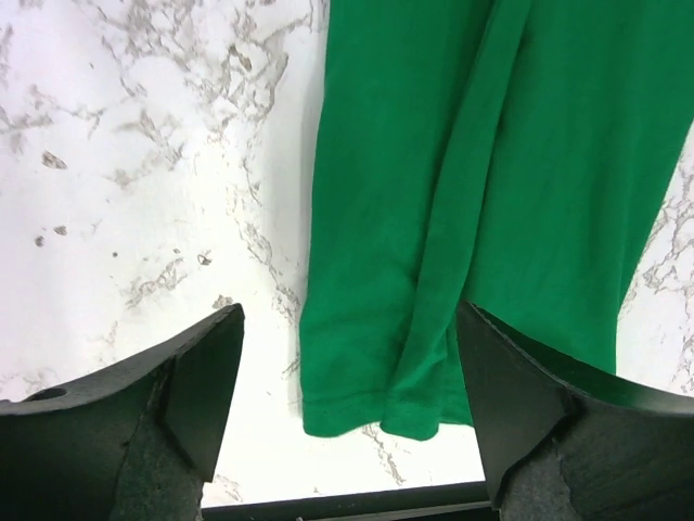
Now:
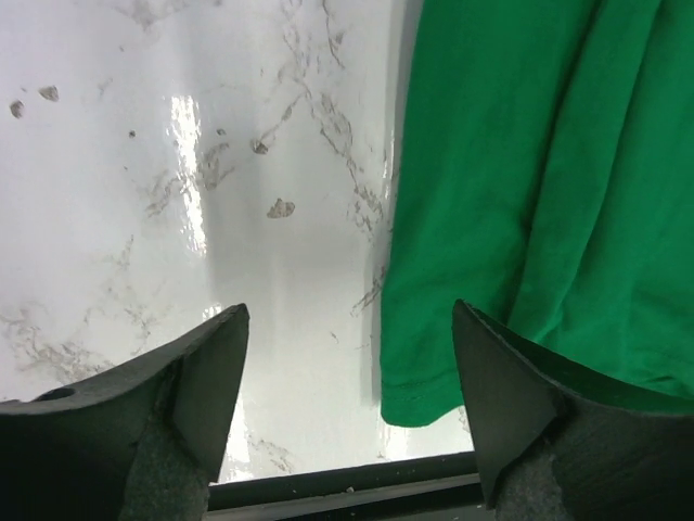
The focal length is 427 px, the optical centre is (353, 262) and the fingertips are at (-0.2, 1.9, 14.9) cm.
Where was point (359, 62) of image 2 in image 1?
[272, 201]
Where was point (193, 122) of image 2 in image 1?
[157, 245]
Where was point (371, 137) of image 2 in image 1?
[286, 251]
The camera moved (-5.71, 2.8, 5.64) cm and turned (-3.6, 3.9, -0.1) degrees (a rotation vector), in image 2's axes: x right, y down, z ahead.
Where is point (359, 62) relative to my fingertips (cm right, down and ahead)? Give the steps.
In image 1: (272, 201)
Lens distortion: small
With the camera's turn undone = (272, 201) rotated by (3.6, -3.9, 0.1) degrees = (240, 172)
Parallax in x = 240 - 359 = -119 px
Pixels from centre = 240 - 353 = -113 px
Depth = (focal length * move right - pixels from centre * move ahead) / parallax = (427 * (-5.71) - (-113) * 5.64) / (-119) = (-2438.17 - (-637.32)) / (-119) = -1800.85 / (-119) = 15.1 cm
Right of the camera = (x - centre x) * depth / focal length = (359 - 353) * 15.1 / 427 = 0.2 cm
Down from the camera = (y - centre y) * depth / focal length = (62 - 262) * 15.1 / 427 = -7.1 cm
From the fingertips = (right, down, depth) - fingertips = (0.2, -7.1, 15.1) - (-0.2, 1.9, 14.9) = (0.4, -9.0, 0.2) cm
Would the fingertips close on that exact spot? no
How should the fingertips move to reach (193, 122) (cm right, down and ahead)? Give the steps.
In image 1: (157, 245)
Lens distortion: small
With the camera's turn undone = (157, 245) rotated by (3.6, -3.9, 0.1) degrees = (120, 217)
Parallax in y = 217 - 122 = 95 px
Pixels from centre = 217 - 262 = -45 px
Depth = (focal length * move down - pixels from centre * move ahead) / parallax = (427 * 2.8 - (-45) * 5.64) / 95 = (1195.6 - (-253.8)) / 95 = 1449.4 / 95 = 15.3 cm
Right of the camera = (x - centre x) * depth / focal length = (193 - 353) * 15.3 / 427 = -5.7 cm
Down from the camera = (y - centre y) * depth / focal length = (122 - 262) * 15.3 / 427 = -5.0 cm
From the fingertips = (right, down, depth) - fingertips = (-5.7, -5.0, 15.3) - (-0.2, 1.9, 14.9) = (-5.5, -6.9, 0.4) cm
Would the fingertips close on that exact spot? no
